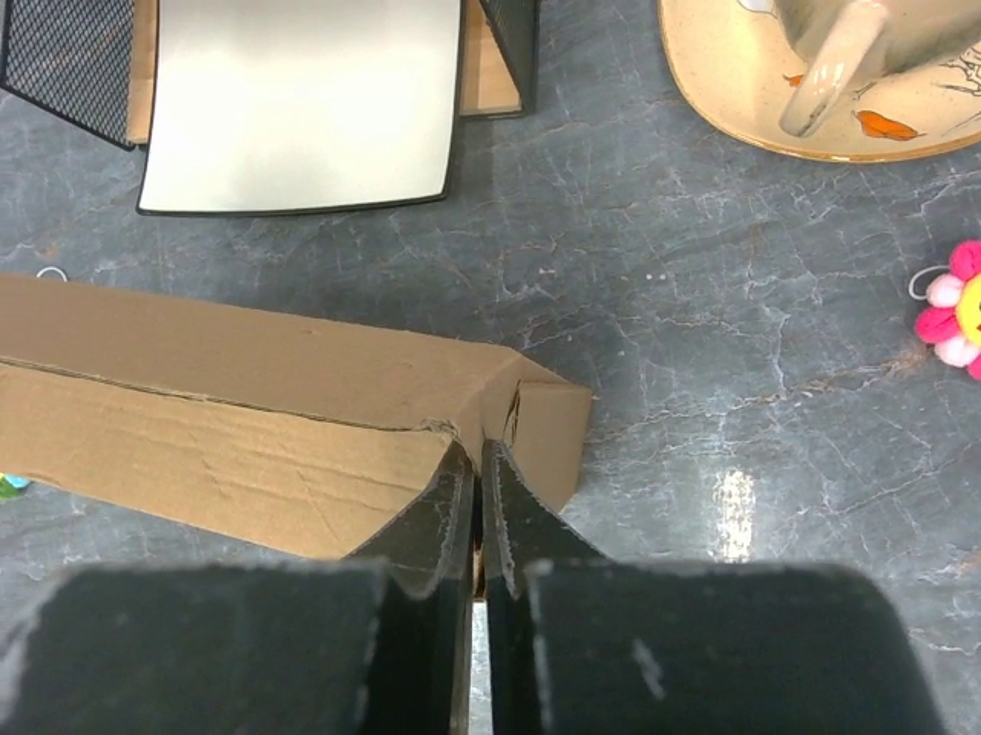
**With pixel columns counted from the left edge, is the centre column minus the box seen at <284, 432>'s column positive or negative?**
positive

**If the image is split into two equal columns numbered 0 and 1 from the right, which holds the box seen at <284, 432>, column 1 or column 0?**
column 1

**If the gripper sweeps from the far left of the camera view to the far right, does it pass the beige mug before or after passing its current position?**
after

